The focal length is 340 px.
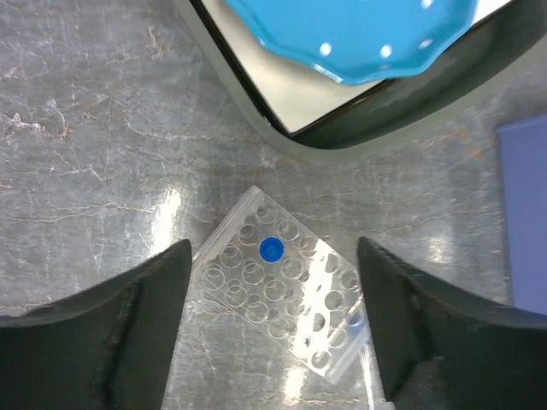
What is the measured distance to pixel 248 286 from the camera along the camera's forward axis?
25.9cm

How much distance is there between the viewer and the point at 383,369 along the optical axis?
0.114 m

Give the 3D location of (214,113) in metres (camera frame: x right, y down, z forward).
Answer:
(-0.048, -0.070, 0.252)

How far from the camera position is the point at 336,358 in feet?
0.892

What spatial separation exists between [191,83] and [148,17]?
56 millimetres

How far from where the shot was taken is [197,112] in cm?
25.0

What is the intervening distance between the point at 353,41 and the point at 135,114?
160 mm

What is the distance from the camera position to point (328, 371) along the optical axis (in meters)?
0.271

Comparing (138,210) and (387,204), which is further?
(387,204)

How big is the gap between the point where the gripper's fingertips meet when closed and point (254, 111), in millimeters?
87

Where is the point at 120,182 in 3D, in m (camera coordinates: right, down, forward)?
(-0.115, -0.018, 0.242)

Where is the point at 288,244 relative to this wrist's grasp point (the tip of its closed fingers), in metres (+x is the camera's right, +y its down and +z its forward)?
(0.010, 0.011, 0.114)

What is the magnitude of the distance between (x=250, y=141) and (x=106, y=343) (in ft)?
0.655

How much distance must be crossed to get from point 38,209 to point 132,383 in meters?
0.201

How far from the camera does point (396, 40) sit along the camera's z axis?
0.223 meters

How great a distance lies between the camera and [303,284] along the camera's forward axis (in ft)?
0.871

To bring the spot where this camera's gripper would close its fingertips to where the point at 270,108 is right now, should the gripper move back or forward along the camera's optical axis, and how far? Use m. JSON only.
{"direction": "forward", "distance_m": 0.072}

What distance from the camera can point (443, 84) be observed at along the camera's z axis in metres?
0.269

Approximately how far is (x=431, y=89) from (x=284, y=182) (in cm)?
14.1

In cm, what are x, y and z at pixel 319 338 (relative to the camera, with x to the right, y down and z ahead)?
(3.3, 10.6, 26.9)

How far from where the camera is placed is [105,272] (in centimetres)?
24.2

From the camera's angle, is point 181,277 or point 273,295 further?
point 273,295

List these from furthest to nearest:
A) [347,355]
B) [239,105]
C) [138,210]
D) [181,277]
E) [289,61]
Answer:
[347,355]
[138,210]
[289,61]
[239,105]
[181,277]

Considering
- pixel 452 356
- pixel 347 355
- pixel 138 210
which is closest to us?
pixel 452 356

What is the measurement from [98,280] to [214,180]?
4.36 inches

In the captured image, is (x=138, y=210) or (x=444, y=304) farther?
(x=138, y=210)

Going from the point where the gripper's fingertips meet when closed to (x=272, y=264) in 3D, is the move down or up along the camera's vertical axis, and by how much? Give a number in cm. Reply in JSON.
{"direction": "down", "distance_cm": 2.6}
